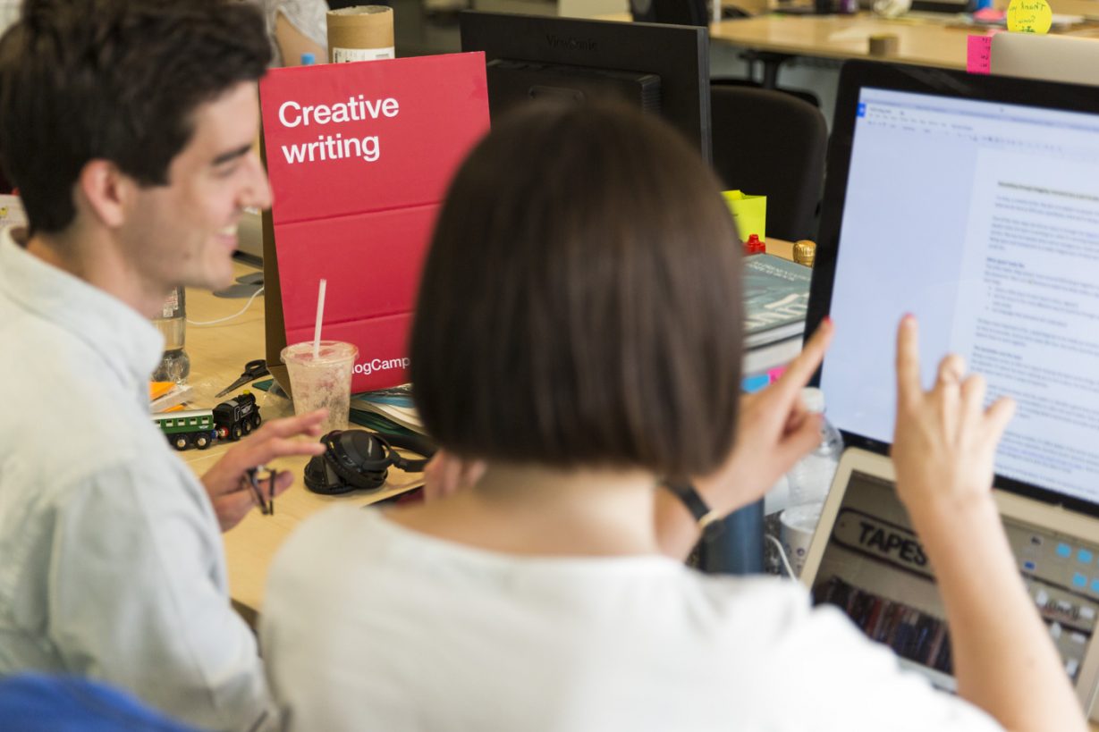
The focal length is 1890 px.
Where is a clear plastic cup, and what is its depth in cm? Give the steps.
Location: (322, 379)
Endpoints: (310, 340), (336, 429)
Span in the image = sqrt((336 - 310)^2 + (429 - 340)^2) = 93 px
Physical span: about 12.4 cm
Depth = focal length * physical span / span in the image = 1890 * 12.4 / 93 = 252.0 cm
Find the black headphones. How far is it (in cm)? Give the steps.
Location: (361, 460)
Endpoints: (306, 473), (435, 445)
Span in the image = sqrt((435 - 306)^2 + (473 - 445)^2) = 132 px
Physical span: about 16.7 cm
Depth = focal length * physical span / span in the image = 1890 * 16.7 / 132 = 239.1 cm
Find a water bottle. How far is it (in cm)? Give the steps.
Location: (815, 460)
Endpoints: (809, 502), (824, 392)
Span in the image = sqrt((824 - 809)^2 + (502 - 392)^2) = 111 px
Physical span: about 12.8 cm
Depth = focal length * physical span / span in the image = 1890 * 12.8 / 111 = 217.9 cm
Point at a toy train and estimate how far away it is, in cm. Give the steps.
Location: (210, 424)
Endpoints: (162, 431), (258, 413)
Span in the image = sqrt((258 - 162)^2 + (431 - 413)^2) = 98 px
Physical span: about 13.2 cm
Depth = focal length * physical span / span in the image = 1890 * 13.2 / 98 = 254.6 cm
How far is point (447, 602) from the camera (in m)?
1.606
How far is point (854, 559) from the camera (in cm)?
197.4
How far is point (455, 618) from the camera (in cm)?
159.9
